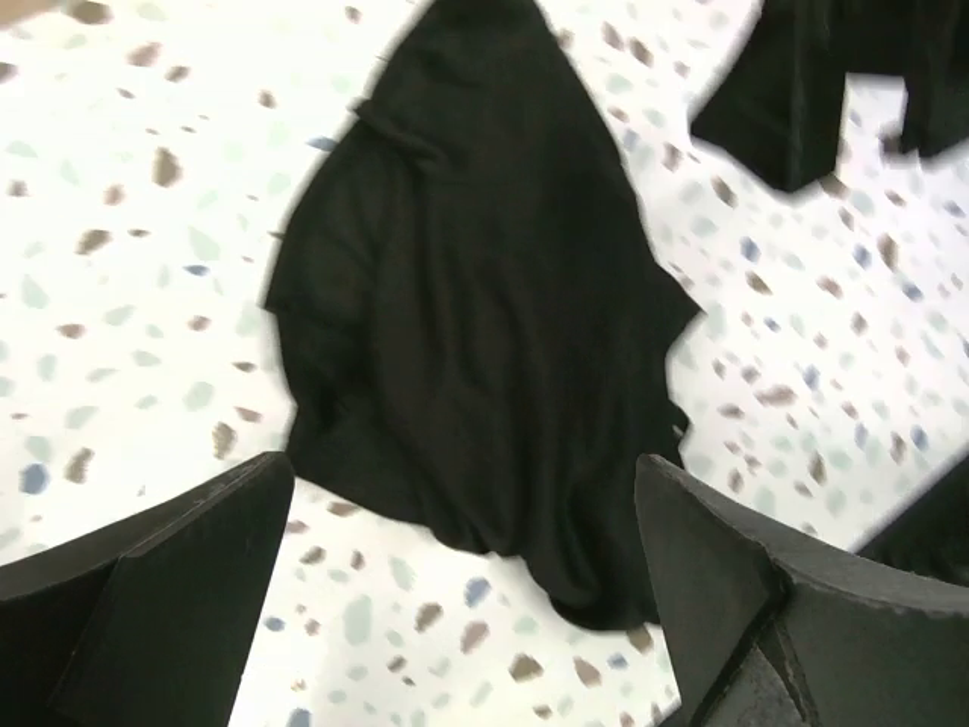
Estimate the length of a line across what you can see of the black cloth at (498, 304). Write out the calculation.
Physical span ~ 25.6 cm
Endpoints: (275, 269), (679, 333)
Span in the image = sqrt((679 - 275)**2 + (333 - 269)**2) = 409 px
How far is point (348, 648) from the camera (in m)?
0.337
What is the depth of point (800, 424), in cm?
42.0
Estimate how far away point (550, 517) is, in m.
0.324
